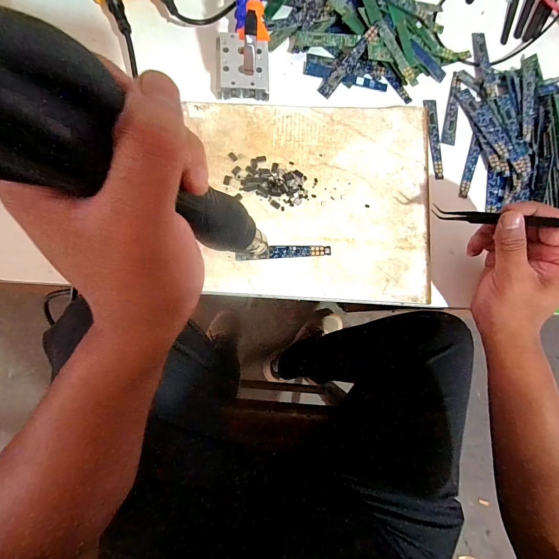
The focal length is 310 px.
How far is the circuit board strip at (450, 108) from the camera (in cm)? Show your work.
Opposite edges: (455, 71), (447, 145)
Actual span: about 9.1 cm
Span in pixels = sqrt((455 - 447)^2 + (145 - 71)^2) = 74 px
Depth = focal length * actual span / span in pixels = 310 * 9.1 / 74 = 38.1 cm
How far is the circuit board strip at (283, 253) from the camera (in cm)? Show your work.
Opposite edges: (235, 254), (331, 248)
Actual span: about 10.2 cm
Span in pixels = sqrt((331 - 235)^2 + (254 - 248)^2) = 96 px
Depth = focal length * actual span / span in pixels = 310 * 10.2 / 96 = 32.9 cm
